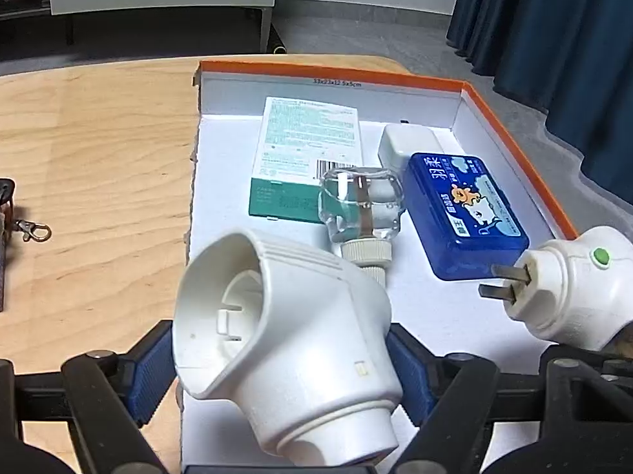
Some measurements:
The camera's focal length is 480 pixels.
- which is deeper the white plug-in heater shell or the blue case
- The blue case.
- Where along the depth axis is the wooden table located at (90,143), counting from the camera (millimetres)?
- 352 mm.
- The orange-rimmed white tray or the green-white box: which one is nearer the camera?
- The orange-rimmed white tray.
- Determine whether the white plug-in heater shell is narrower than 30 mm. Answer yes or no.
- No.
